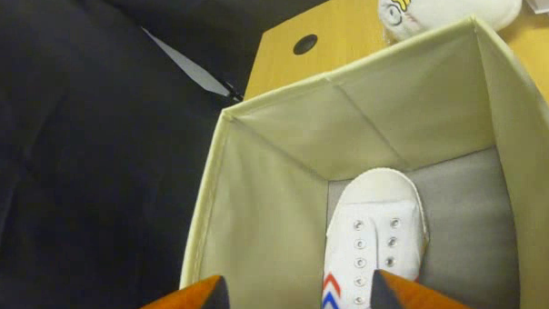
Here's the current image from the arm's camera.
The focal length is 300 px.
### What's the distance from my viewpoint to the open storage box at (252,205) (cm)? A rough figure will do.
About 23cm

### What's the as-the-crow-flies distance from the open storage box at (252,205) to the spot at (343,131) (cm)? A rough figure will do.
About 10cm

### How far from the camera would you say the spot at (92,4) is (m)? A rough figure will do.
About 0.63m

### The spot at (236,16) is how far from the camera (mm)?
About 696mm

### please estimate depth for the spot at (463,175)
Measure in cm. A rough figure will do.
About 24cm

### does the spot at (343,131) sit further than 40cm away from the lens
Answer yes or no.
No

